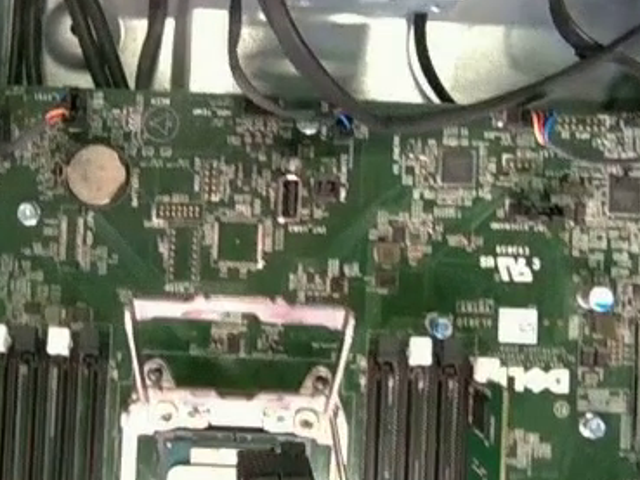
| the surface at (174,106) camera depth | 23.2 cm |
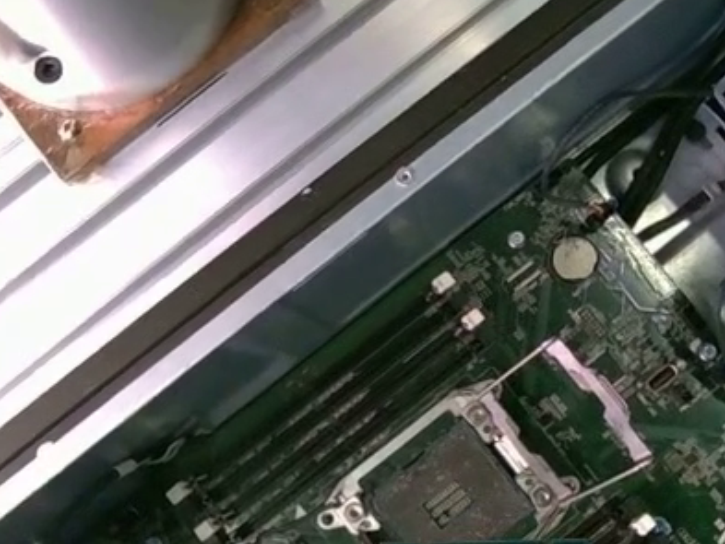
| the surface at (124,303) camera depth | 37.6 cm |
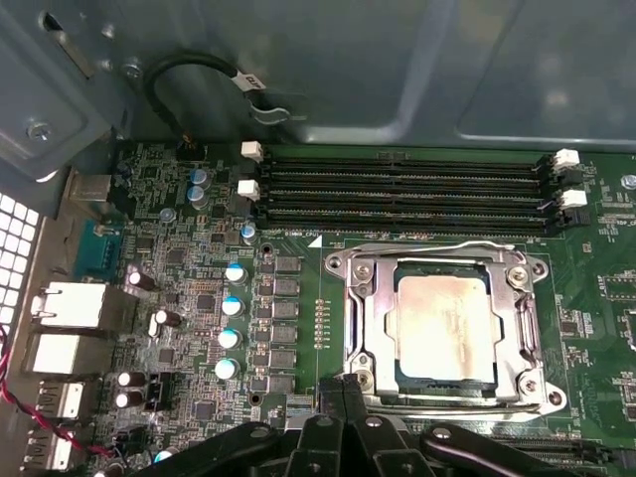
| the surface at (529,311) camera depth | 17.1 cm |
